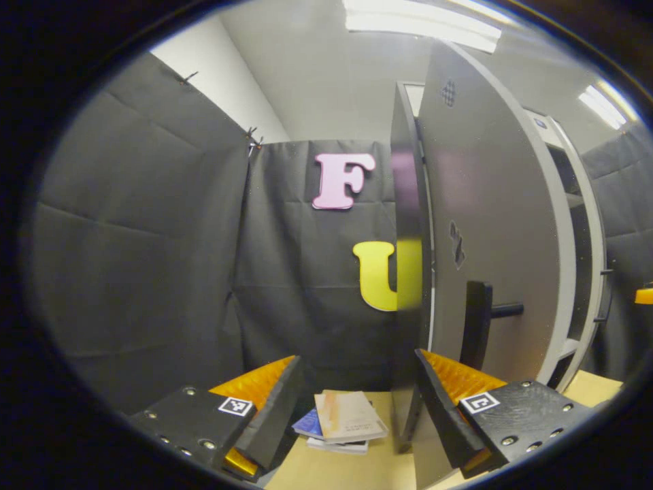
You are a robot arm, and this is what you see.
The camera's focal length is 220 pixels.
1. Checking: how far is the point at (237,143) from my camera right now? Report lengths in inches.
The point at (237,143) sits about 37.1 in away.
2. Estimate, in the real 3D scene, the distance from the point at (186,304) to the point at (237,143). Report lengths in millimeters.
That's roughly 881 mm.
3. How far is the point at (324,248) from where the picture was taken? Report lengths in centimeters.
Looks like 91.2 cm.
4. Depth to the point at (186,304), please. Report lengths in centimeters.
Somewhere near 59.7 cm.
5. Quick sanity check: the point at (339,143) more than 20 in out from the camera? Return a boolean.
True
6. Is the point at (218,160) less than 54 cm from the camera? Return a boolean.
False
